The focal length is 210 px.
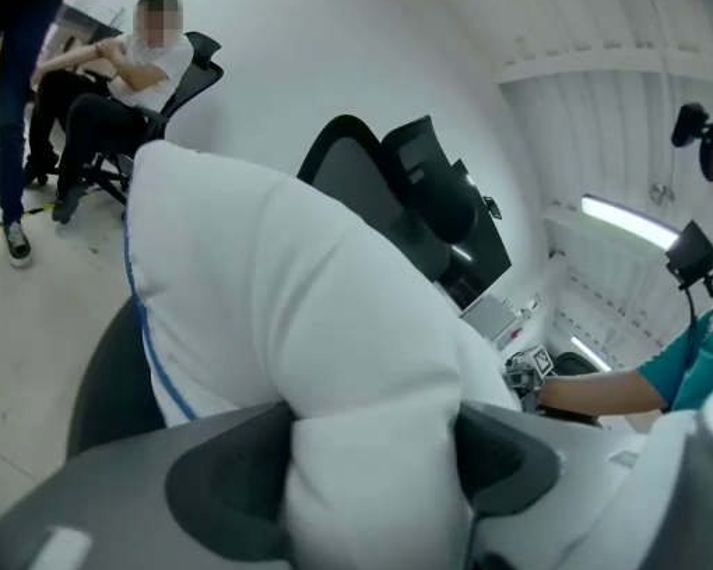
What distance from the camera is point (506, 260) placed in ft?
5.747

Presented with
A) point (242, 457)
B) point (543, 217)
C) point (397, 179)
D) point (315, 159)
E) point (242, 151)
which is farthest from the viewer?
point (543, 217)

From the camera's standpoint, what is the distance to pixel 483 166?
1.666 meters

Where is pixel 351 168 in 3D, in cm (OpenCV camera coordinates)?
(-1.3, -25.0, 42.9)

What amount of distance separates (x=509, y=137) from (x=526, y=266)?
1672 millimetres

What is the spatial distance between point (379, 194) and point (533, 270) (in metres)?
3.143

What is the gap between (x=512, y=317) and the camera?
2.022 metres

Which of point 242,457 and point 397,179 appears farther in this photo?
point 397,179

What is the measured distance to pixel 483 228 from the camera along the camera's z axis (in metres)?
1.541

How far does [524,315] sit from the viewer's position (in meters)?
2.560

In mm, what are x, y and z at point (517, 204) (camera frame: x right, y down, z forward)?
(1766, -942, 1921)

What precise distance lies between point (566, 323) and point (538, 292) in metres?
1.886

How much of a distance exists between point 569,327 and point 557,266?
199.6cm

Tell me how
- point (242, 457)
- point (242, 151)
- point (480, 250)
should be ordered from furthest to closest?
1. point (480, 250)
2. point (242, 151)
3. point (242, 457)

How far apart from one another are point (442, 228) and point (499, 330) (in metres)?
2.124

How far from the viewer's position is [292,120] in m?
1.261

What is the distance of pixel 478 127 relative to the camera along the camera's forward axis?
4.901 feet

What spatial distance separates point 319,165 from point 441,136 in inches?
65.85

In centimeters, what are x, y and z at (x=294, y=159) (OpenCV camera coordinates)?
(-44.8, -88.9, 138.9)

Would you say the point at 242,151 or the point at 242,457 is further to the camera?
the point at 242,151

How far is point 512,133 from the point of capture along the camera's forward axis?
1.549m

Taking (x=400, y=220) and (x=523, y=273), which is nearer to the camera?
(x=400, y=220)

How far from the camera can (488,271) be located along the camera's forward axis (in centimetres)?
176.6
